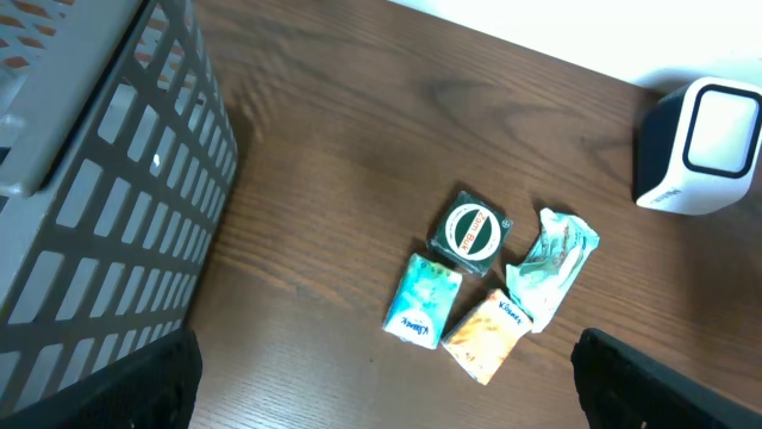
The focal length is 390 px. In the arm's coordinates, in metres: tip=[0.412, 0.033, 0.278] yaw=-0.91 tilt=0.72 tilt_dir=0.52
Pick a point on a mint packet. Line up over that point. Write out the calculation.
Mint packet: pixel (430, 284)
Spot straight below the gripper: (344, 325)
Gap right in the picture ≈ 0.076 m
Gap up in the picture ≈ 0.038 m
Picture right, in the arm's axes = (cos(yaw), sin(yaw)) = (cos(-0.91), sin(-0.91)) = (0.614, -0.790)
Picture up, in the arm's axes = (-sin(yaw), cos(yaw)) = (0.790, 0.614)
Move = gap right × picture right + gap up × picture up = 0.076 × (0.614, -0.790) + 0.038 × (0.790, 0.614) = (0.077, -0.037) m
Goal = tip + move = (0.412, 0.033) + (0.077, -0.037) = (0.489, -0.004) m
Length of the move = √(0.077² + (-0.037)²) = 0.085 m
Lined up before moving (within 0.02 m)? 0.085 ≥ 0.02, so no
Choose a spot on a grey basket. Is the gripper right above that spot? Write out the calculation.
Grey basket: pixel (120, 148)
Spot straight below the gripper: (344, 325)
Gap right in the picture ≈ -0.104 m
Gap up in the picture ≈ 0.076 m
Picture right, in the arm's axes = (cos(yaw), sin(yaw)) = (cos(-0.91), sin(-0.91)) = (0.614, -0.790)
Picture up, in the arm's axes = (-sin(yaw), cos(yaw)) = (0.790, 0.614)
Move = gap right × picture right + gap up × picture up = -0.104 × (0.614, -0.790) + 0.076 × (0.790, 0.614) = (-0.004, 0.129) m
Goal = tip + move = (0.412, 0.033) + (-0.004, 0.129) = (0.408, 0.162) m
Length of the move = √((-0.004)² + 0.129²) = 0.129 m
Lined up (within 0.02 m)? 0.129 ≥ 0.02, so no
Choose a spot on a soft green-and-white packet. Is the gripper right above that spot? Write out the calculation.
Soft green-and-white packet: pixel (538, 280)
Spot straight below the gripper: (344, 325)
Gap right in the picture ≈ 0.179 m
Gap up in the picture ≈ 0.042 m
Picture right, in the arm's axes = (cos(yaw), sin(yaw)) = (cos(-0.91), sin(-0.91)) = (0.614, -0.790)
Picture up, in the arm's axes = (-sin(yaw), cos(yaw)) = (0.790, 0.614)
Move = gap right × picture right + gap up × picture up = 0.179 × (0.614, -0.790) + 0.042 × (0.790, 0.614) = (0.143, -0.116) m
Goal = tip + move = (0.412, 0.033) + (0.143, -0.116) = (0.555, -0.083) m
Length of the move = √(0.143² + (-0.116)²) = 0.184 m
Lined up (within 0.02 m)? 0.184 ≥ 0.02, so no
